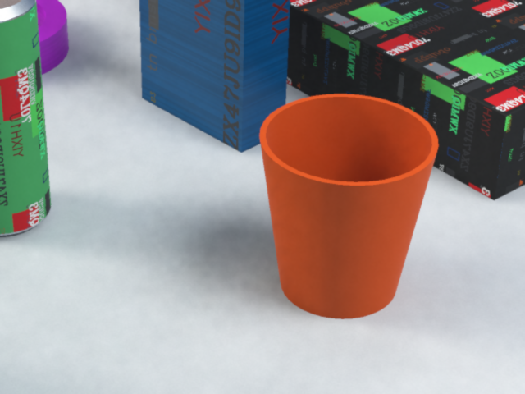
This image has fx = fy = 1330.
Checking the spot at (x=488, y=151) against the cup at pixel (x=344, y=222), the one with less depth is the cup at pixel (x=344, y=222).
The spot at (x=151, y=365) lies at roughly 25.2 inches from the camera.
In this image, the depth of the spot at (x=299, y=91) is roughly 34.3 inches.
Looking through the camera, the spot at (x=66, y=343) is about 25.7 inches away.
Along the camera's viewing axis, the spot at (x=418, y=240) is 28.8 inches out.
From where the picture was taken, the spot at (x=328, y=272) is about 25.7 inches away.
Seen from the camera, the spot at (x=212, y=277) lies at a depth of 27.5 inches.
